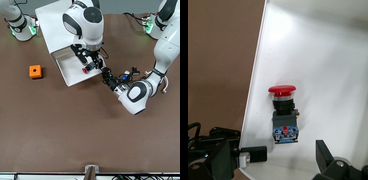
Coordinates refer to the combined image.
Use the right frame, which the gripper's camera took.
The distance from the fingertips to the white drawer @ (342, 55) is 168 millimeters.
